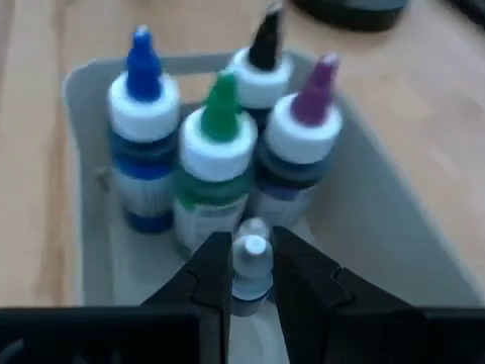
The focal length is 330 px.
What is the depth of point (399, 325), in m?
0.04
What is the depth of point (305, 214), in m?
0.21
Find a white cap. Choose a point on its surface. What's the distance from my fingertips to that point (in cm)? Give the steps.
Where the fingertips would meet: pixel (251, 238), depth: about 10.9 cm
White cap: pixel (301, 143), depth: about 12.3 cm
Forward = object depth - fingertip depth = 12.3 - 10.9 = 1.4 cm
Right of the fingertips: about 2.0 cm
Down from the fingertips: about -3.4 cm
Distance = sqrt(forward^2 + right^2 + down^2) = sqrt(1.4^2 + 2.0^2 + (-3.4)^2) = 4.2 cm
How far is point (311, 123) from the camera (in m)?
0.12
